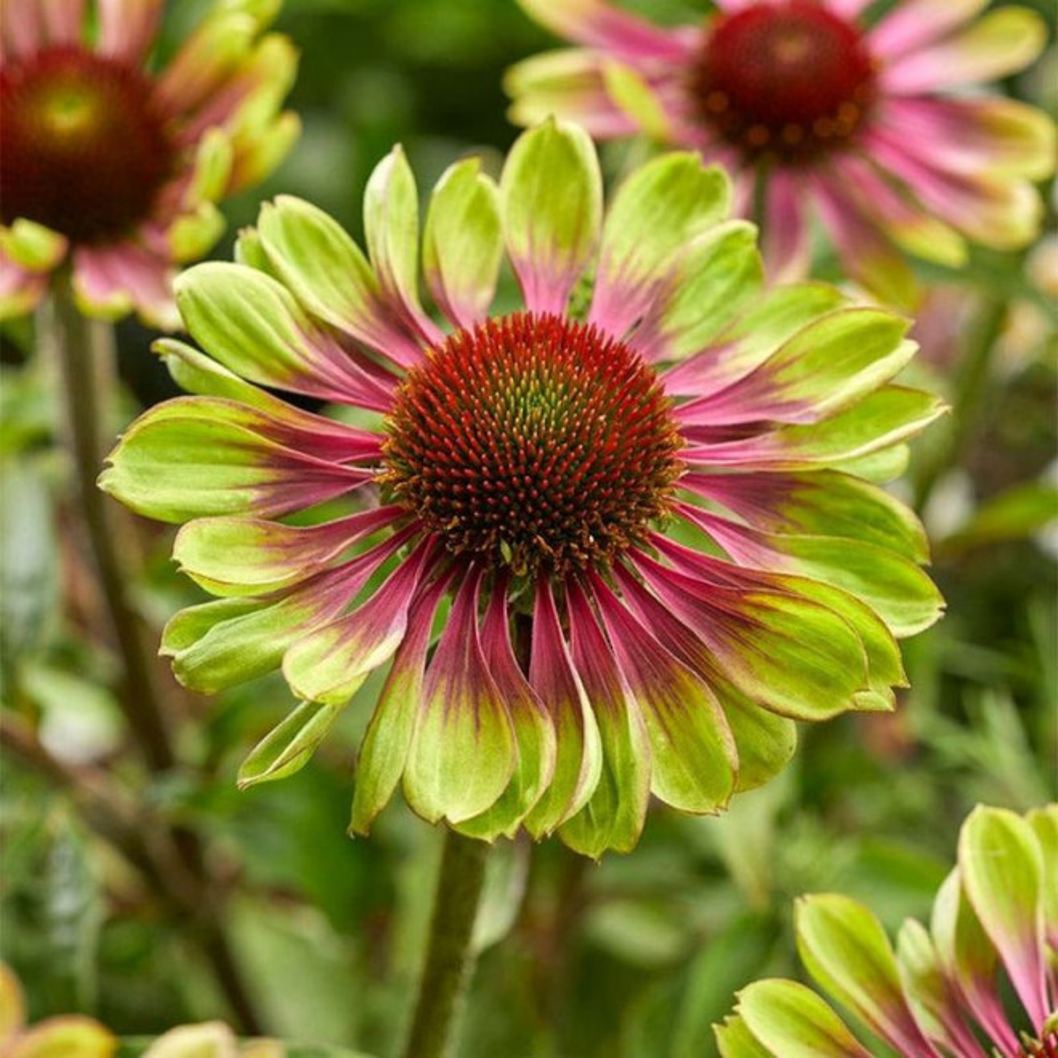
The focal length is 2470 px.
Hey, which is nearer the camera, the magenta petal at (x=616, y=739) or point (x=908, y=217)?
Going with the magenta petal at (x=616, y=739).
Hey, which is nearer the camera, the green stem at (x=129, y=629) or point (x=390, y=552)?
Going with point (x=390, y=552).
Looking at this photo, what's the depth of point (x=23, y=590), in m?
I'd say 0.421m.
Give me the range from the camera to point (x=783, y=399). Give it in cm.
I'd estimate 30.7cm.
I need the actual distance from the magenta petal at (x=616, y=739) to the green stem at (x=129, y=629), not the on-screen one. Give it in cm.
Around 16.2cm, point to point.
